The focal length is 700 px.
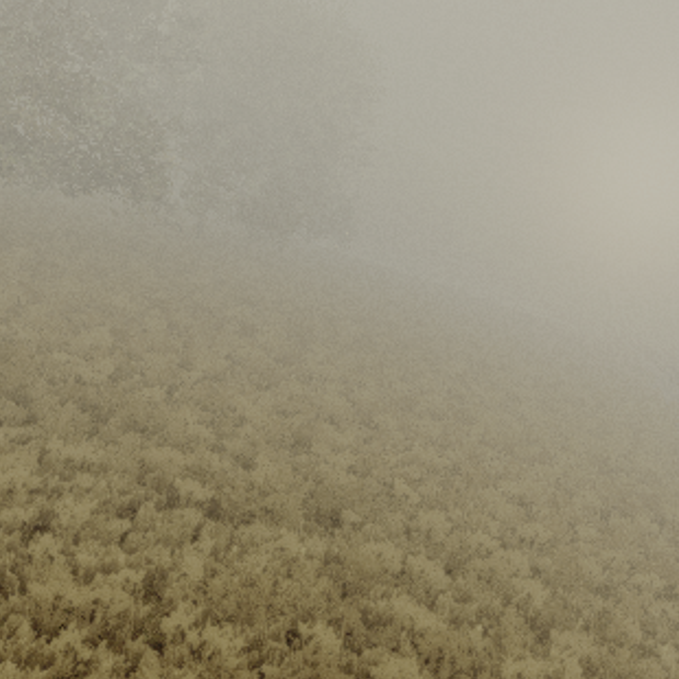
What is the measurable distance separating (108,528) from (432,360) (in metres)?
19.0

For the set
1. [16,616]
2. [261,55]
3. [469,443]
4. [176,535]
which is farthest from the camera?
[261,55]

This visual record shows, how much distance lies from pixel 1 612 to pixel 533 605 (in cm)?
668

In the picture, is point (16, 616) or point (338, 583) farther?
point (338, 583)

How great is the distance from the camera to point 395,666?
25.4 feet

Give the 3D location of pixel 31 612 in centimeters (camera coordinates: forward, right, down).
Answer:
(761, -295, 263)

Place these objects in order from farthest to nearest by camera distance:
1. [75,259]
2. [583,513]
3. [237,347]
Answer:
[75,259] → [237,347] → [583,513]

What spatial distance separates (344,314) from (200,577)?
22383 mm

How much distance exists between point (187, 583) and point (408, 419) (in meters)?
9.49

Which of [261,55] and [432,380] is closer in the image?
[432,380]

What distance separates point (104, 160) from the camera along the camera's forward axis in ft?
93.9

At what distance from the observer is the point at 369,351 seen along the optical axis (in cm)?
2413

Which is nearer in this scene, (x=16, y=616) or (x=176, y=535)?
(x=16, y=616)

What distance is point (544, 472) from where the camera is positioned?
16.4 meters

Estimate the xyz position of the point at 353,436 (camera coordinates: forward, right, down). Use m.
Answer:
(14.86, 0.39, 1.96)

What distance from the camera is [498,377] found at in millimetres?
25545

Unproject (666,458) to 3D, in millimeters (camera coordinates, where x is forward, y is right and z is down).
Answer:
(21913, 10630, 3822)

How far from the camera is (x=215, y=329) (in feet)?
71.7
